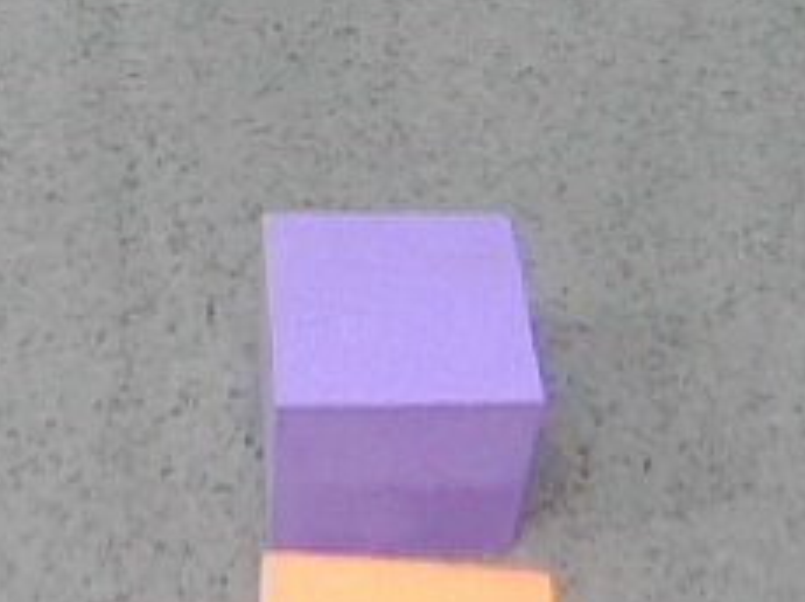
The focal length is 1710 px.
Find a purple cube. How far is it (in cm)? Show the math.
Position in the image: (407, 379)
Edges: (267, 385), (544, 385)
Apparent size = 544 - 267 = 277 px
Actual size: about 6.1 cm
Depth = focal length * actual size / apparent size = 1710 * 6.1 / 277 = 37.7 cm
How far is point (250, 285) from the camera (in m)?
0.472
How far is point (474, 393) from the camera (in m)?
0.378
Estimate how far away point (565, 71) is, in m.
0.541
